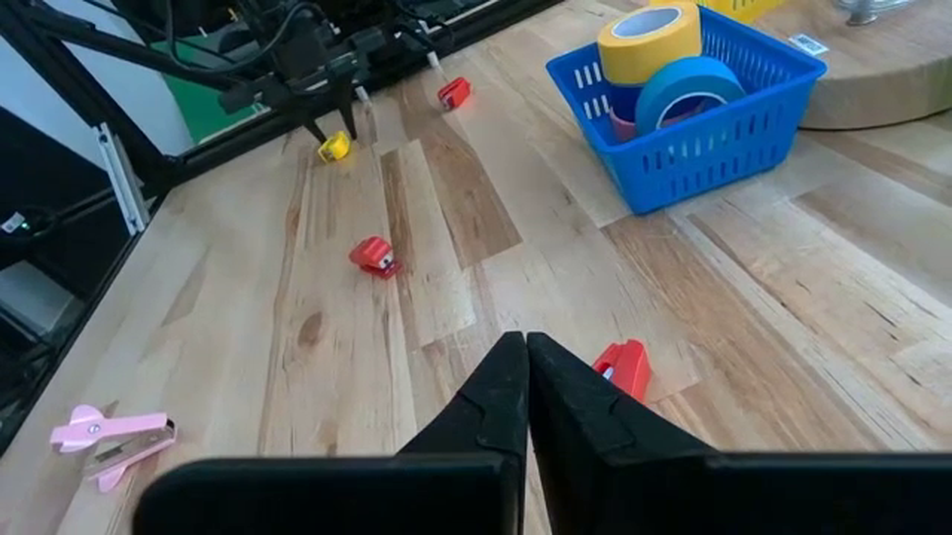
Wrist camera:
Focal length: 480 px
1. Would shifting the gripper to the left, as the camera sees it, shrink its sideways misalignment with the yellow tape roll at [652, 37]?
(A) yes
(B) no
B
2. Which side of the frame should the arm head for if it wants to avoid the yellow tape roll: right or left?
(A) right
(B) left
B
